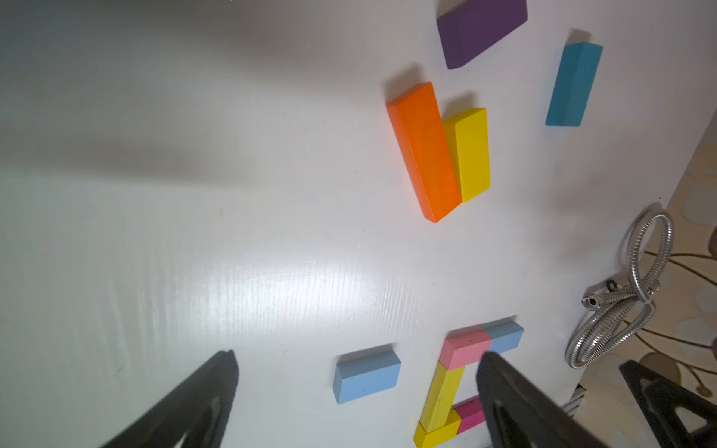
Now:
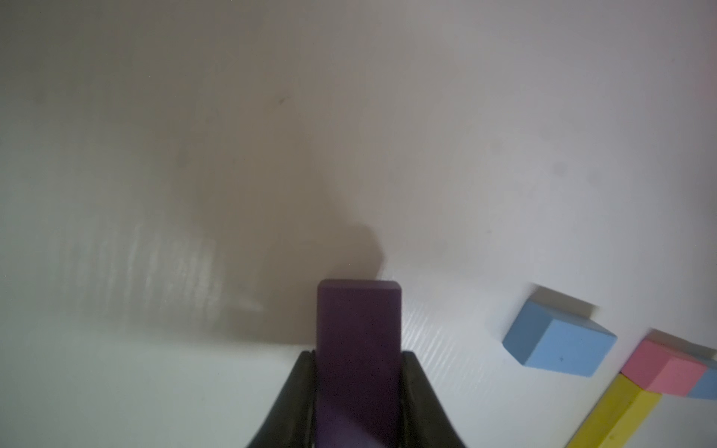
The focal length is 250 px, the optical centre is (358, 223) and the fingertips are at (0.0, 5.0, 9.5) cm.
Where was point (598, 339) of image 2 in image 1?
[385, 370]
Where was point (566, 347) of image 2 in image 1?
[364, 383]
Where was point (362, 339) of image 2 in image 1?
out of view
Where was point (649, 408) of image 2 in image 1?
[460, 376]
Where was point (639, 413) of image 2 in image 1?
[453, 382]
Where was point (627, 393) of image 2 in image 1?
[442, 374]
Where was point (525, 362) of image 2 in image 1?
[338, 402]
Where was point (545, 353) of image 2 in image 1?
[348, 393]
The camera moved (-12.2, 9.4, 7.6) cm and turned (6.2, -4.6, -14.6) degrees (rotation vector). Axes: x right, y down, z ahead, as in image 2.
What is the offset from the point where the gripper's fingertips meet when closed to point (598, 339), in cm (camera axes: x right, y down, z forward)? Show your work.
Match in image 1: (385, 370)
Lens distortion: small
Corrected for the turn = (385, 370) rotated by (-6.2, 4.6, 14.6) degrees = (363, 415)
Shift in x = 363 - 598 = -235 px
Pixels from centre = 363 - 358 = 5 px
Depth = (focal length * move right - pixels from centre * move ahead) / shift = (250 * (-12.2) - 5 * 7.6) / (-235) = (-3050 - 38) / (-235) = -3088 / (-235) = 13.1 cm
Right of the camera ~ 12.7 cm
Down from the camera ~ 5.7 cm
Offset = (right, down, depth) - fingertips = (12.7, 5.7, 13.1) - (0.0, 5.0, 9.5) = (12.7, 0.7, 3.6) cm
Between the fingers? no
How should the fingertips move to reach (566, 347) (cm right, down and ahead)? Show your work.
Match in image 1: (364, 383)
Lens distortion: small
Corrected for the turn = (364, 383) rotated by (-6.2, 4.6, 14.6) degrees = (338, 422)
Shift in x = 338 - 566 = -228 px
Pixels from centre = 338 - 358 = -20 px
Depth = (focal length * move right - pixels from centre * move ahead) / shift = (250 * (-12.2) - (-20) * 7.6) / (-228) = (-3050 - (-152)) / (-228) = -2898 / (-228) = 12.7 cm
Right of the camera ~ 10.6 cm
Down from the camera ~ 5.9 cm
Offset = (right, down, depth) - fingertips = (10.6, 5.9, 12.7) - (0.0, 5.0, 9.5) = (10.6, 0.9, 3.2) cm
Between the fingers? no
